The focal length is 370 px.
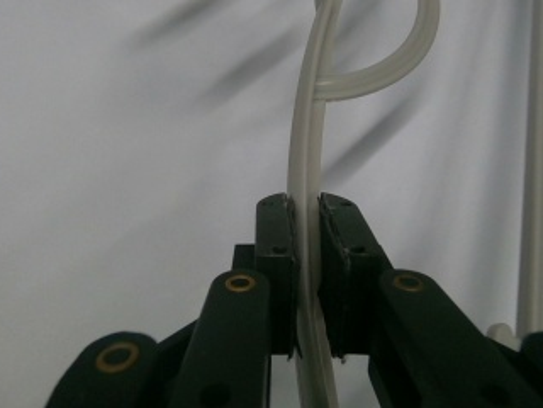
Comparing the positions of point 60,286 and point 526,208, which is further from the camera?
point 526,208

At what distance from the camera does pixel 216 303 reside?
0.213 feet

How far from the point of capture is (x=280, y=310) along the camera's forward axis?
0.076m

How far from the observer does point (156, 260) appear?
0.483 feet

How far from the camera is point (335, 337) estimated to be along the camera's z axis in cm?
7.8

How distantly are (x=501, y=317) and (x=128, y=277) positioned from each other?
0.146 m

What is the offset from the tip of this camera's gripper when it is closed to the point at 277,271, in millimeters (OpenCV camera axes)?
(-7, 6, -38)

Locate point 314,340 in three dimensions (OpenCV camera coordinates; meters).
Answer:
(0.010, 0.031, 0.084)

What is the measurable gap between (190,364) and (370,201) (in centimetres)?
12.6

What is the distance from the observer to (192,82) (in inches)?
7.06

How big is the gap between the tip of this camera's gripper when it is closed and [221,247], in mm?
48

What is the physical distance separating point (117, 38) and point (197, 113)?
0.062m

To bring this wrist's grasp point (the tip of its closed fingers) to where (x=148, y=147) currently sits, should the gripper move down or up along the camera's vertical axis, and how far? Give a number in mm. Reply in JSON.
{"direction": "up", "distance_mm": 33}

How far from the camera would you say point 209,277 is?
0.146m

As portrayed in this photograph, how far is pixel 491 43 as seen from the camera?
202 mm

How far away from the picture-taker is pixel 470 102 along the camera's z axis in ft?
0.612

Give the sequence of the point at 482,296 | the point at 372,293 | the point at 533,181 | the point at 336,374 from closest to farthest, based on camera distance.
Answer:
the point at 372,293, the point at 336,374, the point at 482,296, the point at 533,181

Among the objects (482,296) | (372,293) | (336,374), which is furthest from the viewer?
(482,296)

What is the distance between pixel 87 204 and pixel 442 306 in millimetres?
141

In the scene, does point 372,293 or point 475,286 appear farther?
point 475,286

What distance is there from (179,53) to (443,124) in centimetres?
13.6

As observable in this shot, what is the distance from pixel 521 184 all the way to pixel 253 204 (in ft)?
0.409

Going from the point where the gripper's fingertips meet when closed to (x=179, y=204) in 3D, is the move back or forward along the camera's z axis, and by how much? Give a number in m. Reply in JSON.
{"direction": "forward", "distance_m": 0.043}

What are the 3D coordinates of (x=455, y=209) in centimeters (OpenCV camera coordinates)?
(8.2, 0.3, 16.4)

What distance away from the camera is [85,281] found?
0.468ft

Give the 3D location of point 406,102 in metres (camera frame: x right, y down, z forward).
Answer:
(0.067, -0.050, 0.184)
